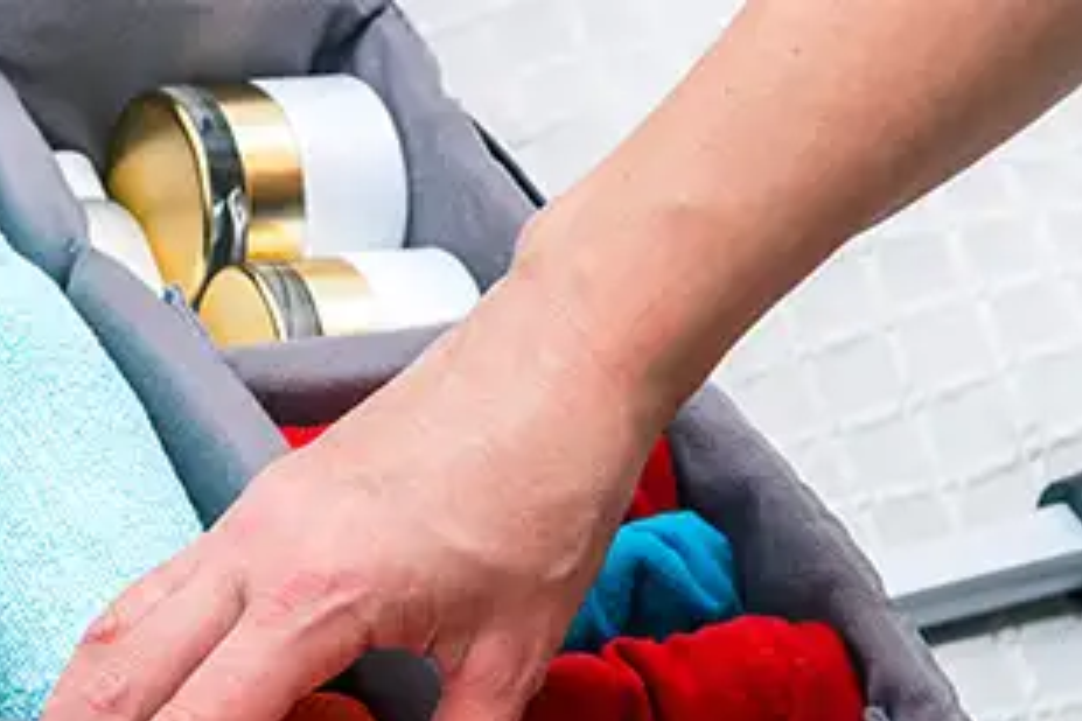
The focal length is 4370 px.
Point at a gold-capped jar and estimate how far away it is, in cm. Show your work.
Pixel: (260, 173)
Opposite edges: (106, 180), (407, 169)
Apparent span = √((407 - 106)² + (180 - 169)²) = 301 px
Actual span ≈ 8.2 cm
Distance = focal length · actual span / apparent span = 4370 · 8.2 / 301 = 119.0 cm
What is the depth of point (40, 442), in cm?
105.4
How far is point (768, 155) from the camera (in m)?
0.983
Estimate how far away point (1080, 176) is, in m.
1.411
